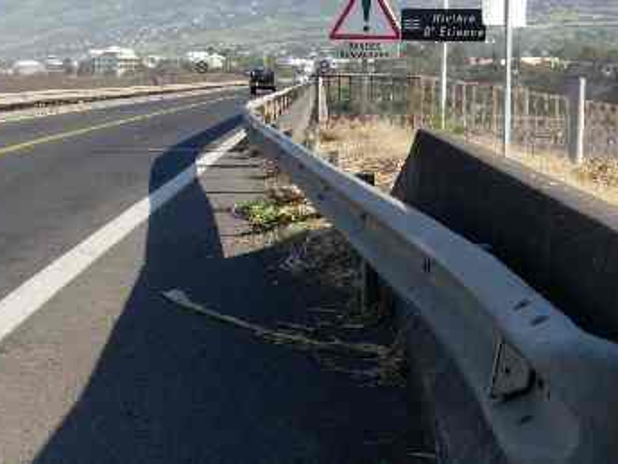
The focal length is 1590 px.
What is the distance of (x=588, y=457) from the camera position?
3234mm

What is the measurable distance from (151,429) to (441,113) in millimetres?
16726

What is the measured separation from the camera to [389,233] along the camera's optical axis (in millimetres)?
6288

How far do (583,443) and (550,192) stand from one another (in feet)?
7.79

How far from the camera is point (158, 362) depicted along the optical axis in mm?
6764

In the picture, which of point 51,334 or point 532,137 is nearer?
point 51,334

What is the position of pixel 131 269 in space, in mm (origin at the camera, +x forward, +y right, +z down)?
(9797, -1099, 233)

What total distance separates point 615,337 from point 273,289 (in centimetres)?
497

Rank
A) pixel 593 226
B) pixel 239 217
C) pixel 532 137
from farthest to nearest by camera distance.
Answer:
pixel 532 137 → pixel 239 217 → pixel 593 226

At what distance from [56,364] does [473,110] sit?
652 inches

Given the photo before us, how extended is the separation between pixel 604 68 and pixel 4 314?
40272mm

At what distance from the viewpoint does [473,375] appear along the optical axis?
4.36 m

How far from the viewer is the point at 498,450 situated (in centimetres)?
419

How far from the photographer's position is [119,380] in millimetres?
6404

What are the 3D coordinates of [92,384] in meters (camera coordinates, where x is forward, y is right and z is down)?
(6.33, -0.87, 0.61)

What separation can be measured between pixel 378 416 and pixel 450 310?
1.03 metres

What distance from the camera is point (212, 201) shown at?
14.5 meters

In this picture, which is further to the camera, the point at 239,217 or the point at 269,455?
the point at 239,217

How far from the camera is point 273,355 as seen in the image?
7010 mm

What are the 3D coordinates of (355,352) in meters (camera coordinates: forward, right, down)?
(7.16, 0.21, 0.54)

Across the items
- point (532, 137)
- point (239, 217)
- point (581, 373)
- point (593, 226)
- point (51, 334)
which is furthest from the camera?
point (532, 137)

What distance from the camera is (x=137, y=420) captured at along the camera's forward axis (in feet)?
18.6
